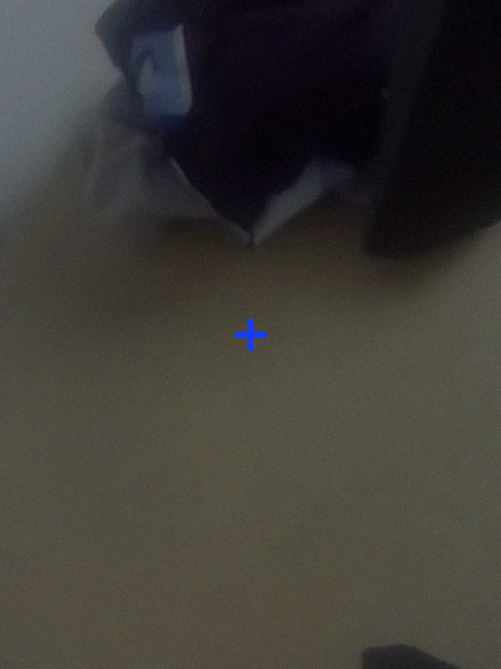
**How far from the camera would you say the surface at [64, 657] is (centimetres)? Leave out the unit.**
26.1

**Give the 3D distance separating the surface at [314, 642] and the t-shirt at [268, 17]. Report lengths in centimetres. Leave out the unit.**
25.6

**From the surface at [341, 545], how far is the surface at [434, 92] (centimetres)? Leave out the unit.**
20.0

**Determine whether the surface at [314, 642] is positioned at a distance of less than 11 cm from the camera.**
No

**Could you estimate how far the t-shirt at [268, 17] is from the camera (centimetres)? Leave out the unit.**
24.6

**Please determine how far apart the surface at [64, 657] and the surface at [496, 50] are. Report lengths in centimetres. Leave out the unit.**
29.6

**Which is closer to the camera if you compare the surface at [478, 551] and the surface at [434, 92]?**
surface at [434, 92]

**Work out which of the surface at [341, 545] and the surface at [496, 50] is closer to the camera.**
surface at [496, 50]

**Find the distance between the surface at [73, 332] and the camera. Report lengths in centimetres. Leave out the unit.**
35.4

